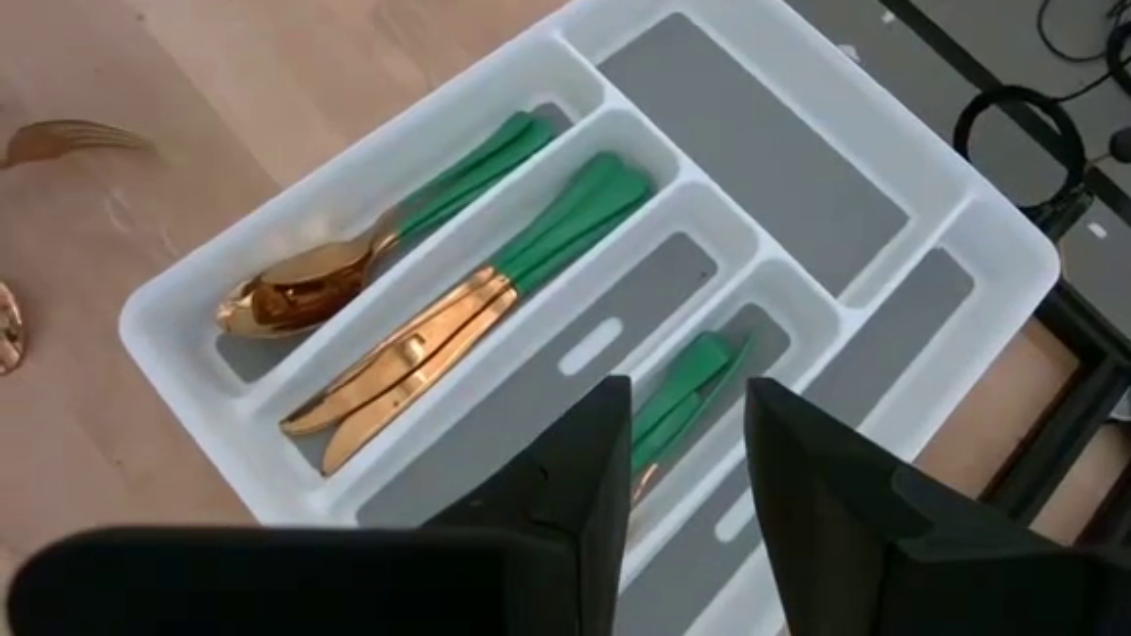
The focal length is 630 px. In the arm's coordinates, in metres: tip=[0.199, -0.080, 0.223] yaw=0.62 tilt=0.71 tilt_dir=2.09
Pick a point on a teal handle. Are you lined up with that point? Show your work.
Teal handle: at (458, 188)
Going straight down, the gripper lands at: (611, 476)
Offset right in the picture ≈ -0.088 m
Offset up in the picture ≈ 0.154 m
Picture right, in the arm's axes = (cos(yaw), sin(yaw)) = (cos(0.62), sin(0.62)) = (0.814, 0.581)
Picture up, in the arm's axes = (-sin(yaw), cos(yaw)) = (-0.581, 0.814)
Move = offset right × picture right + offset up × picture up = -0.088 × (0.814, 0.581) + 0.154 × (-0.581, 0.814) = (-0.161, 0.074) m
New position = tip + move = (0.199, -0.080) + (-0.161, 0.074) = (0.038, -0.006) m
Distance to move = √((-0.161)² + 0.074²) = 0.177 m
Lined up (within 0.02 m)? 0.177 ≥ 0.02, so no
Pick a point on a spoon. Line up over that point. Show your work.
Spoon: at (284, 302)
Going straight down, the gripper lands at: (611, 476)
Offset right in the picture ≈ -0.160 m
Offset up in the picture ≈ 0.076 m
Picture right, in the arm's axes = (cos(yaw), sin(yaw)) = (cos(0.62), sin(0.62)) = (0.814, 0.581)
Picture up, in the arm's axes = (-sin(yaw), cos(yaw)) = (-0.581, 0.814)
Move = offset right × picture right + offset up × picture up = -0.160 × (0.814, 0.581) + 0.076 × (-0.581, 0.814) = (-0.174, -0.031) m
New position = tip + move = (0.199, -0.080) + (-0.174, -0.031) = (0.025, -0.111) m
Distance to move = √((-0.174)² + (-0.031)²) = 0.177 m
Lined up before the move (within 0.02 m)? 0.177 ≥ 0.02, so no
